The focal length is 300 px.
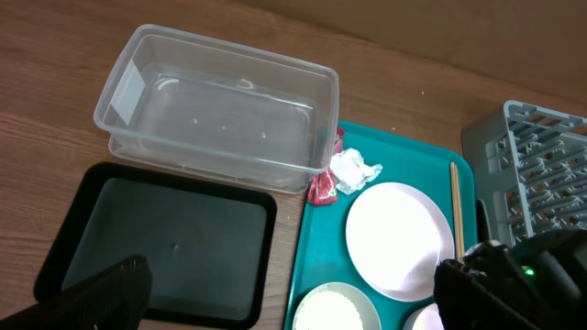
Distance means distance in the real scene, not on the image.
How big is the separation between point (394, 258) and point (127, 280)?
0.46m

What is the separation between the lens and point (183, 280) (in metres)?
0.41

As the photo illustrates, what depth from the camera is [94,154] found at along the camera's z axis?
1.498 feet

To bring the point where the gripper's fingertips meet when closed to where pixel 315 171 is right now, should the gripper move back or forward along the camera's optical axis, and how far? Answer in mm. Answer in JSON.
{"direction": "forward", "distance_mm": 308}

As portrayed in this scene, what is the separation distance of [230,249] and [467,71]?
2.153 feet

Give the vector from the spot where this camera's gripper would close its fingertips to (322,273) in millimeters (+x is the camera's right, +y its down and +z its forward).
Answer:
(43, 130, 356)

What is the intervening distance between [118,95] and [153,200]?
0.514 feet

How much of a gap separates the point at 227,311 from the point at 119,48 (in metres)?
0.49

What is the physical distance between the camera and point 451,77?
2.207 feet

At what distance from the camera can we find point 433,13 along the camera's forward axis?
0.58 metres

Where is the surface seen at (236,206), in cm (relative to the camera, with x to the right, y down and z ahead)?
(-9.0, 6.3, 46.4)

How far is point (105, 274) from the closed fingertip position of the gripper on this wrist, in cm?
5.2

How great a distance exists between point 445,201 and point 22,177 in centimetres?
67.8

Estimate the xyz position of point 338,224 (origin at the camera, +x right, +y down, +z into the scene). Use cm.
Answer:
(7.3, 9.5, 48.6)

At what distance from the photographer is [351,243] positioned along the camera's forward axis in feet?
1.54

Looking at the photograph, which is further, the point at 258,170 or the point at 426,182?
the point at 426,182

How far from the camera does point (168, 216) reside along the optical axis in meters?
0.44

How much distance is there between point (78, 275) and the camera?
390mm

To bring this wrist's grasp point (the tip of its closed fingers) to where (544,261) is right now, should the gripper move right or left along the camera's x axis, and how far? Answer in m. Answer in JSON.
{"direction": "right", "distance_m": 0.216}

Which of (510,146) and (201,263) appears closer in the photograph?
(201,263)

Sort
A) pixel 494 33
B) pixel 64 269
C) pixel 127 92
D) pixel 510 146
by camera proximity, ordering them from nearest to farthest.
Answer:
pixel 64 269 → pixel 127 92 → pixel 510 146 → pixel 494 33

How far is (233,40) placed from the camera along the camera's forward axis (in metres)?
0.59

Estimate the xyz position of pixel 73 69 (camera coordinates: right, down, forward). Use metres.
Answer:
(-0.379, -0.166, 0.506)

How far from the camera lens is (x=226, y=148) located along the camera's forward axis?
1.630 feet

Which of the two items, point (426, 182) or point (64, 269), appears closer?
point (64, 269)

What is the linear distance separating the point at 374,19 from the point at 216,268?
22.15 inches

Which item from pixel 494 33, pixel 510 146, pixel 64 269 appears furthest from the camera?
pixel 494 33
